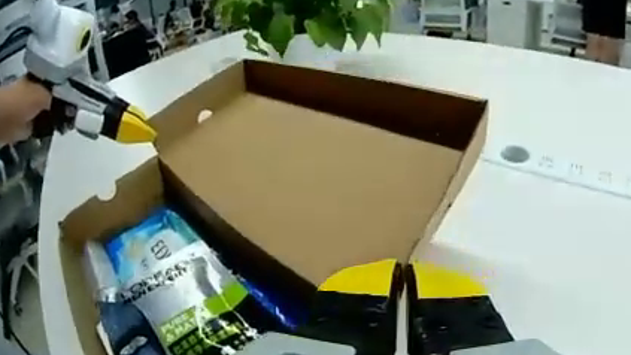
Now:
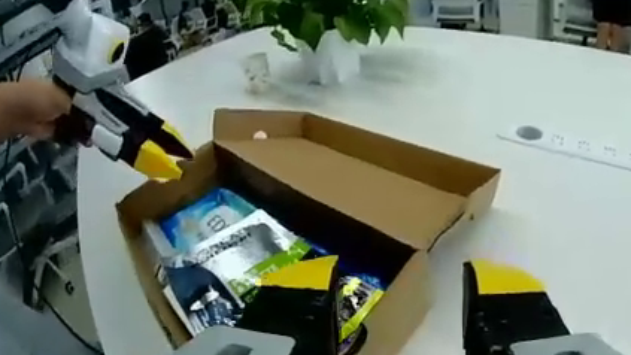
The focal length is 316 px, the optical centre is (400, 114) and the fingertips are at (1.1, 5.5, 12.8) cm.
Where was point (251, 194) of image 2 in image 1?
[193, 219]
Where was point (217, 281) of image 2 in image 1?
[146, 324]
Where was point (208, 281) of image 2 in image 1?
[137, 323]
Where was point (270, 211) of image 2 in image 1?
[210, 242]
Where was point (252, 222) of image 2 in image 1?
[191, 255]
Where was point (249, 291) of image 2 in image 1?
[177, 341]
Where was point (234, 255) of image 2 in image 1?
[168, 294]
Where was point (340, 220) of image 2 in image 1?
[273, 267]
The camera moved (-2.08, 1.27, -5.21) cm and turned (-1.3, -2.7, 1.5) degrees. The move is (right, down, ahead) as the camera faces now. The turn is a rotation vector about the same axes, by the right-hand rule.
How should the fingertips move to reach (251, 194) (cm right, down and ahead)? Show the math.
In image 1: (193, 219)
Lens distortion: too large to triangulate
Depth by eye ~ 31.0 cm
Right of the camera ~ -16.2 cm
Down from the camera ~ 8.8 cm
Offset = (right, down, depth) - fingertips = (-16.2, 8.8, 31.0) - (1.1, 5.5, 12.8) = (-17.3, 3.3, 18.2) cm
If I closed now, would that point be between the fingertips? no
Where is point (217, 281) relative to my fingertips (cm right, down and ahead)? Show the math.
In image 1: (146, 324)
Lens distortion: too large to triangulate
Depth by eye ~ 18.4 cm
Right of the camera ~ -13.8 cm
Down from the camera ~ 12.6 cm
Offset = (right, down, depth) - fingertips = (-13.8, 12.6, 18.4) - (1.1, 5.5, 12.8) = (-14.9, 7.1, 5.6) cm
If I closed now, would that point be between the fingertips? no
